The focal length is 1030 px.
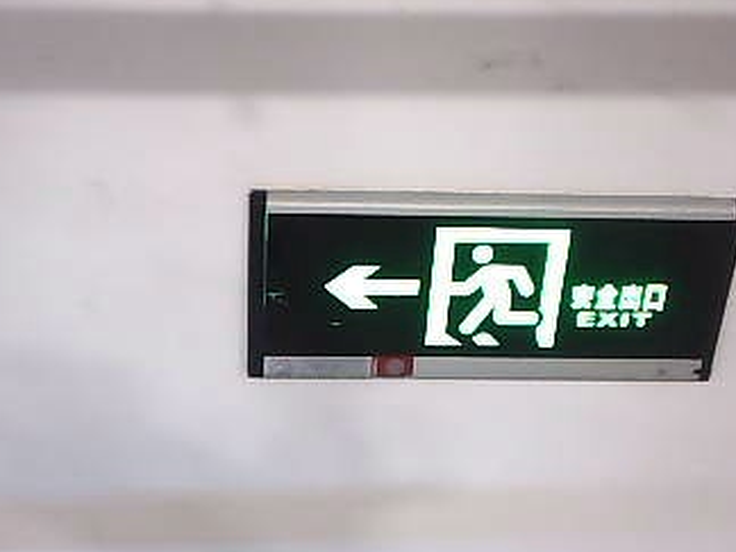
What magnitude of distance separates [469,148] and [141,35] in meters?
0.230

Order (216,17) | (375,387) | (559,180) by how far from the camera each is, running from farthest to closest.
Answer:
1. (375,387)
2. (559,180)
3. (216,17)

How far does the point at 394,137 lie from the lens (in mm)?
697

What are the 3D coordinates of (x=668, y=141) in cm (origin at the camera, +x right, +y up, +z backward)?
(20.7, 9.2, -71.4)

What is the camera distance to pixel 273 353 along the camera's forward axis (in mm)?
798

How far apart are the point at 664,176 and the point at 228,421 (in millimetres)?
375

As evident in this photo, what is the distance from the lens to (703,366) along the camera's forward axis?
82.3cm

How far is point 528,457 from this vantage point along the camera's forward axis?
33.94 inches

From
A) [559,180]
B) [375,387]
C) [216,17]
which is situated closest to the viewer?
[216,17]

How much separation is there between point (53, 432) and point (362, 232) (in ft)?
0.932

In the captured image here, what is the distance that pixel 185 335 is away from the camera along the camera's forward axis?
2.498 feet

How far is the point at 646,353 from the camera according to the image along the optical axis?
82.2cm

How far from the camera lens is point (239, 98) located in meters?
0.673

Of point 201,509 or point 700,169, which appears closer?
point 700,169

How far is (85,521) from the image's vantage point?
2.746 ft

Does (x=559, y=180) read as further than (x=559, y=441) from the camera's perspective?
No

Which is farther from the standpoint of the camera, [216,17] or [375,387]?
[375,387]

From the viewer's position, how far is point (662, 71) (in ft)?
2.246

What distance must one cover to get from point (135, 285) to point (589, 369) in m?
0.356

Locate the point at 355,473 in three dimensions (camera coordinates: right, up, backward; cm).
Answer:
(-1.0, -16.1, -85.0)

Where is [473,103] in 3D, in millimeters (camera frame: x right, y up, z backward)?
(71, 115, -688)

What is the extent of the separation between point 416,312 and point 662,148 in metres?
0.215

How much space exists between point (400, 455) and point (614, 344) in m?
0.193
